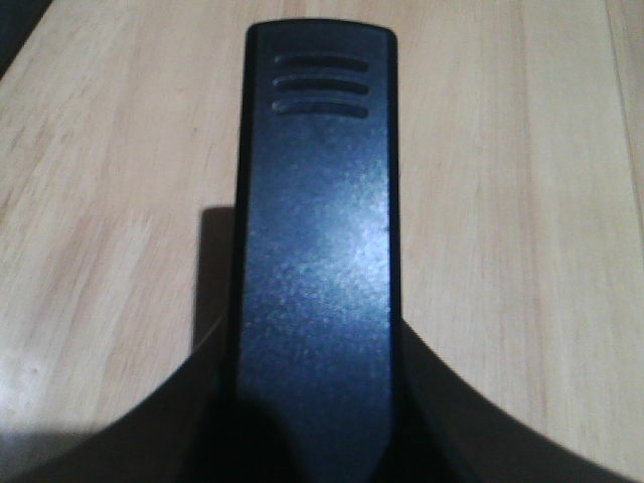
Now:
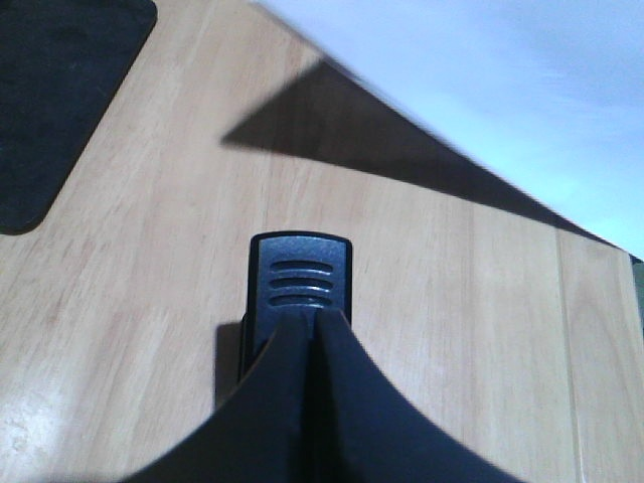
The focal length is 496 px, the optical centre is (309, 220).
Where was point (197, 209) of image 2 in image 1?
[186, 96]
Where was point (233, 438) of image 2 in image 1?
on the gripper
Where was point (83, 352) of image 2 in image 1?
[37, 265]
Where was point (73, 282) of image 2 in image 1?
[25, 178]
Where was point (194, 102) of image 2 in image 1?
out of view
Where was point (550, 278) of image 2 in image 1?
[623, 187]
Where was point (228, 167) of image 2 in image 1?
[225, 48]
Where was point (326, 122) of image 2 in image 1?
out of view
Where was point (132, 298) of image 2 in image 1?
[103, 200]
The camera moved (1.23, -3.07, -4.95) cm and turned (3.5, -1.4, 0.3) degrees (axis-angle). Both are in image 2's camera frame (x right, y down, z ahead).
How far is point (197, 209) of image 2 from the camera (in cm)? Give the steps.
Match in image 1: (186, 96)
Lens distortion: small
Without the rotation = (186, 96) rotated by (-3.5, 1.4, -0.3) degrees = (200, 129)
Parallax in y = 129 - 209 = -80 px
Pixels from centre = 129 - 220 = -91 px
Depth = (focal length * move down - pixels from centre * move ahead) / parallax = (496 * (-3.07) - (-91) * (-4.95)) / (-80) = (-1522.72 - 450.45) / (-80) = -1973.17 / (-80) = 24.7 cm
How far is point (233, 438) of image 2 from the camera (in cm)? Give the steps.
Match in image 1: it moves with the camera, so can't triangulate
Depth by eye: about 6.8 cm
